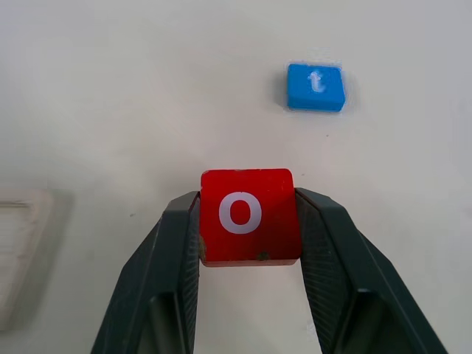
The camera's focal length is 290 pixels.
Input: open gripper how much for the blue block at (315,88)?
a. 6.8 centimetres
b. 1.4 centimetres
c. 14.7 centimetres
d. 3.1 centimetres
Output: d
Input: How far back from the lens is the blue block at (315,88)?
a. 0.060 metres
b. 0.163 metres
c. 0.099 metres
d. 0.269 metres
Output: b
